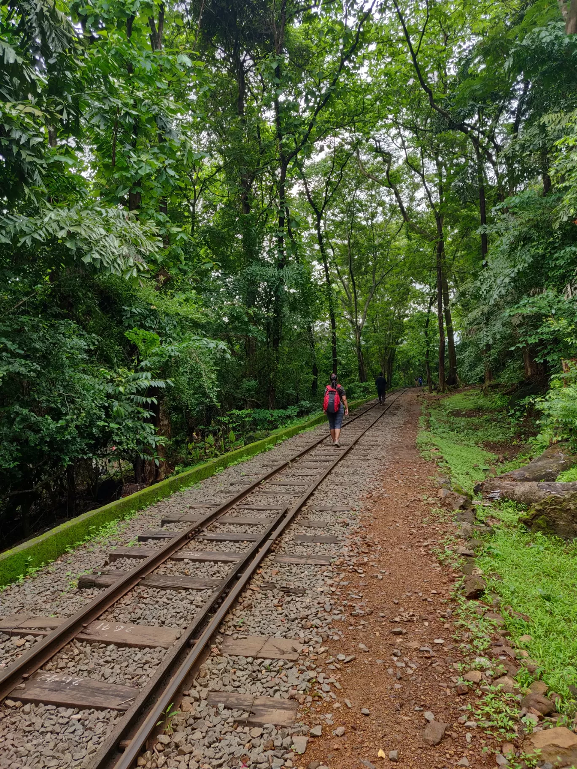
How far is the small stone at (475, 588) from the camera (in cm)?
383.8
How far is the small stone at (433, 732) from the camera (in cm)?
251.1
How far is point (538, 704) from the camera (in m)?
2.549
